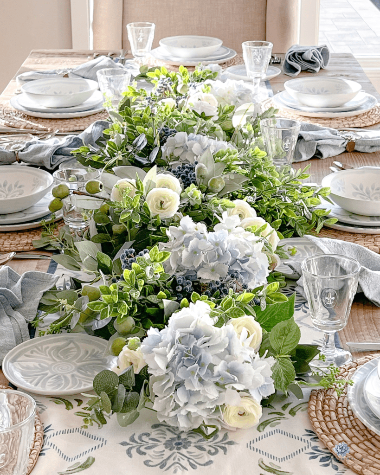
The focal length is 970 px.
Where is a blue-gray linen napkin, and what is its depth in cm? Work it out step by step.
Pixel: (305, 59)
Endpoints: (282, 65), (329, 54)
Size in pixels = sqrt((329 - 282)^2 + (65 - 54)^2) = 48 px
Physical size ≈ 14.4 cm
Depth = focal length * physical size / size in pixels = 970 * 14.4 / 48 = 291.0 cm
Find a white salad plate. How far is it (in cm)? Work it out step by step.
Pixel: (329, 114)
Endpoints: (275, 103), (372, 107)
Size in pixels = sqrt((372 - 275)^2 + (107 - 103)^2) = 97 px
Physical size ≈ 25.3 cm
Depth = focal length * physical size / size in pixels = 970 * 25.3 / 97 = 253.0 cm
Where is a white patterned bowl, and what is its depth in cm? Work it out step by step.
Pixel: (322, 91)
Endpoints: (286, 90), (358, 91)
Size in pixels = sqrt((358 - 286)^2 + (91 - 90)^2) = 72 px
Physical size ≈ 19.9 cm
Depth = focal length * physical size / size in pixels = 970 * 19.9 / 72 = 268.1 cm
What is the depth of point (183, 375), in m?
1.37
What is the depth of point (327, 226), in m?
1.93
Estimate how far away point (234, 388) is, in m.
1.39
